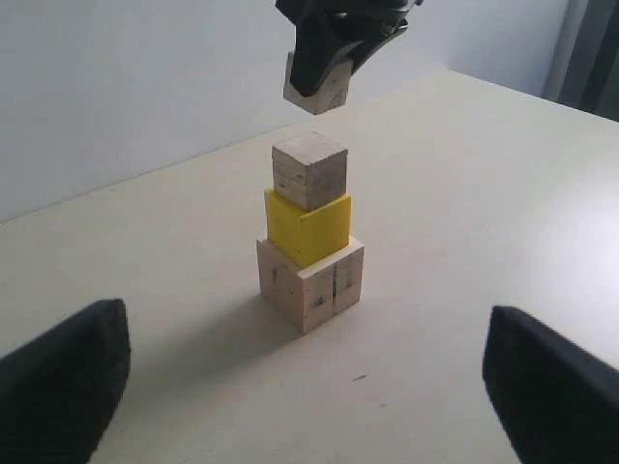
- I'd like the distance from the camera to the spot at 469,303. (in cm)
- 51.8 cm, roughly.
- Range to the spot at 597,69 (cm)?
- Close to 141.1 cm.
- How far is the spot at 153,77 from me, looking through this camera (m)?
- Maybe 0.687 m.
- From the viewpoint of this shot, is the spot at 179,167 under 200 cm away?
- yes
